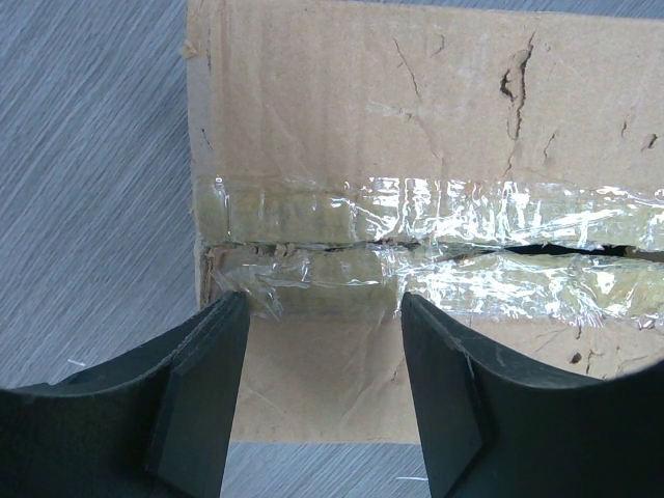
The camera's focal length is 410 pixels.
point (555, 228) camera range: 152 mm
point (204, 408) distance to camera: 98 mm
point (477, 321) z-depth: 158 mm
